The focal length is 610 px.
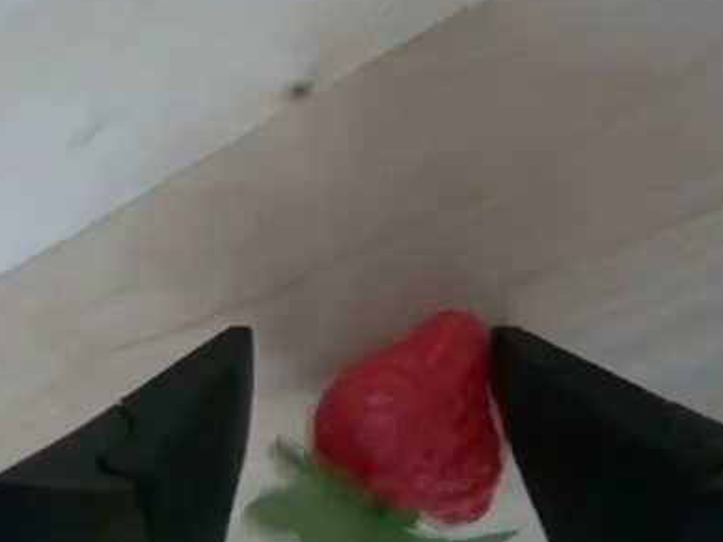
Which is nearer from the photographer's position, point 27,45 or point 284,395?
point 27,45

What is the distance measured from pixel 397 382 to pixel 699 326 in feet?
0.180

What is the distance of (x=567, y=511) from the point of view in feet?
0.273

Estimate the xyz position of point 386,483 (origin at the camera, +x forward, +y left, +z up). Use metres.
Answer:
(0.099, -0.004, -0.034)

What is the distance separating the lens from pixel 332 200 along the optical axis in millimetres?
106

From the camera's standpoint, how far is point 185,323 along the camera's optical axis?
11.6 centimetres

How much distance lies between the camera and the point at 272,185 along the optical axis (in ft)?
0.346

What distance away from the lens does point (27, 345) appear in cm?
12.1

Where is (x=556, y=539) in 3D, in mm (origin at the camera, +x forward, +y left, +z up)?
(87, -27, -38)

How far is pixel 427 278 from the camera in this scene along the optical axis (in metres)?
0.109

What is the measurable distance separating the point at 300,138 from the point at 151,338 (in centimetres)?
5.0

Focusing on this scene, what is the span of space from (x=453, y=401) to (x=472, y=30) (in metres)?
0.059

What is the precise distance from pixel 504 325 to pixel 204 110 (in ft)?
0.212

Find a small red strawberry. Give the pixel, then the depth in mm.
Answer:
(416, 416), 98 mm

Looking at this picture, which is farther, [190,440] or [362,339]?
[362,339]

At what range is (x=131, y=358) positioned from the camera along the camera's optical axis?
0.120m

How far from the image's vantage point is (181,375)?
0.083 m
